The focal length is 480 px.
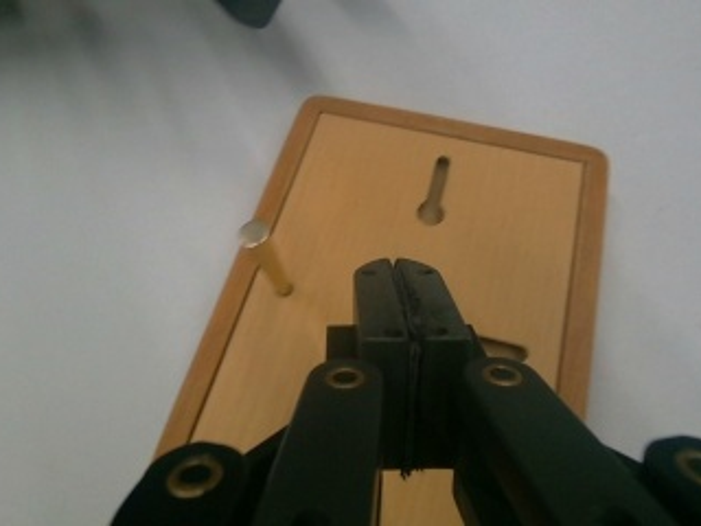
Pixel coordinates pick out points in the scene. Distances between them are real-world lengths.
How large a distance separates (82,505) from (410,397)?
14.1 centimetres

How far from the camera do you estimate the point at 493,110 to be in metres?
0.21

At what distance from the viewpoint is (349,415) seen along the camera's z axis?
63 millimetres

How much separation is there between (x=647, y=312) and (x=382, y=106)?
131mm

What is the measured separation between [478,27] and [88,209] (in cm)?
20.1

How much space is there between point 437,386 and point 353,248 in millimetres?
106

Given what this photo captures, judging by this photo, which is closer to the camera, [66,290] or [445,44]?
[66,290]

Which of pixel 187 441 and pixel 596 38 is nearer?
pixel 187 441

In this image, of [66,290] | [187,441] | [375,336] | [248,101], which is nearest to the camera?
[375,336]

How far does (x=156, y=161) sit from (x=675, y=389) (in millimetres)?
223

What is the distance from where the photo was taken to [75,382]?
0.572 ft

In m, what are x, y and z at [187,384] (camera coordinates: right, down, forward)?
(-0.058, 0.043, 0.169)

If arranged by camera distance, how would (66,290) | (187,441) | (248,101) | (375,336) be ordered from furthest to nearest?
(248,101), (66,290), (187,441), (375,336)

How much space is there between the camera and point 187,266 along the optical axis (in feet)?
0.62

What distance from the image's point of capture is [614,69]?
22.0cm

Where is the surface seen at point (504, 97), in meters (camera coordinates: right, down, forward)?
(0.071, -0.076, 0.216)

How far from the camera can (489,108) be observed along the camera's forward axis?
21.4 cm

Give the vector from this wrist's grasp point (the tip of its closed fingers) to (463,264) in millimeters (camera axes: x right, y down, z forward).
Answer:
(32, -6, 60)

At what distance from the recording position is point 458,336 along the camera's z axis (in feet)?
0.25

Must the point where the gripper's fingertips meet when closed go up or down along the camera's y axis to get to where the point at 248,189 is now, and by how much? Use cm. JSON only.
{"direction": "up", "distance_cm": 3.8}

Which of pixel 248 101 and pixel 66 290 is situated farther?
pixel 248 101

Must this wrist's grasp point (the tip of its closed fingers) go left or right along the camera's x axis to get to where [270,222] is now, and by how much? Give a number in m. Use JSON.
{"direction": "left", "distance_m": 0.040}

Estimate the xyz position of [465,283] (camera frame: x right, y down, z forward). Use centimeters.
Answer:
(4.1, 0.7, 16.9)

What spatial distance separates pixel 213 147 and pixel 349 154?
63 mm

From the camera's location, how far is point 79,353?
178mm

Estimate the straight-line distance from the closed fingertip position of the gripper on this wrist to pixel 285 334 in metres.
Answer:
0.07

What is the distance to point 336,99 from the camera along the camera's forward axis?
0.686 ft
